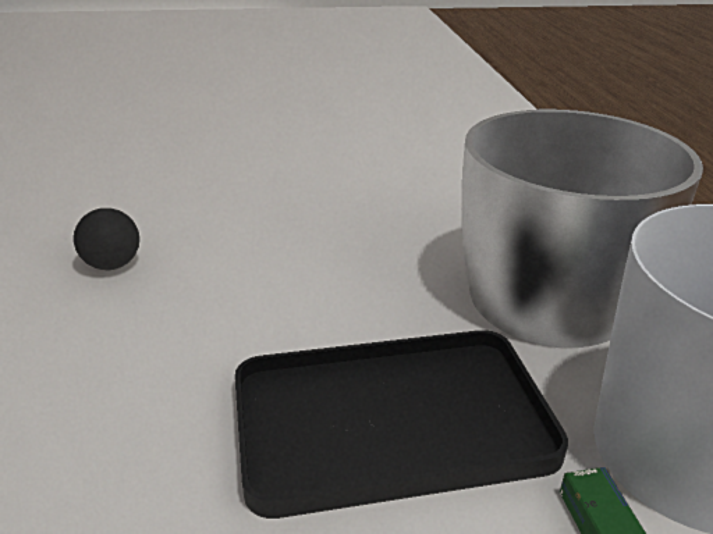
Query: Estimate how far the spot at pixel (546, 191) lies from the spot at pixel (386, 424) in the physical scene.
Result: 13.4 cm
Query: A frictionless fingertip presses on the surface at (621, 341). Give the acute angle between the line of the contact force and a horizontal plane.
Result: 3 deg
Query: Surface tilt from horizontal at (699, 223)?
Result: 88 deg
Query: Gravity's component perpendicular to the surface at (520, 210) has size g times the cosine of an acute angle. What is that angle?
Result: 88 deg
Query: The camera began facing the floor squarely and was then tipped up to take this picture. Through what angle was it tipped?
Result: 57 deg
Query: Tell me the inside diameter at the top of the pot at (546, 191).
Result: 11.4 cm
